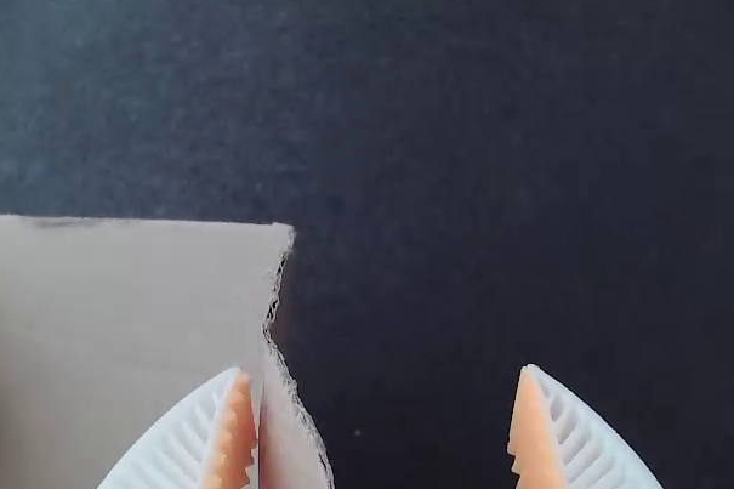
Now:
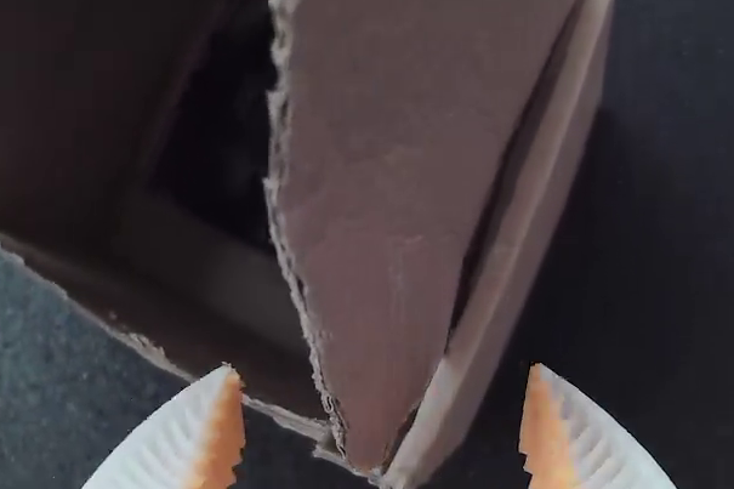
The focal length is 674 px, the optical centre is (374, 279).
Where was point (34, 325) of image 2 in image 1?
out of view
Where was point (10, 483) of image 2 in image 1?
out of view
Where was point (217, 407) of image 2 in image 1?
moved
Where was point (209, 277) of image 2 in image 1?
out of view
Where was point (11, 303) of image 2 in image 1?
out of view
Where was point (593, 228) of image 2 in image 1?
out of view
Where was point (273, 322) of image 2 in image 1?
out of view
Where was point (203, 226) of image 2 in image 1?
out of view
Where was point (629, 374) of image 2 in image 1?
out of view
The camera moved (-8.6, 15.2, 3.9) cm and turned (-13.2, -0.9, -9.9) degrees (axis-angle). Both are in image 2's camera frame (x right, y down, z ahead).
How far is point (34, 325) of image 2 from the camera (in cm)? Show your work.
Same point in image 1: out of view, so can't triangulate
Estimated depth ≈ 27.4 cm
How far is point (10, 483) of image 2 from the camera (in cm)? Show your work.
Same point in image 1: out of view, so can't triangulate
Estimated depth ≈ 27.3 cm
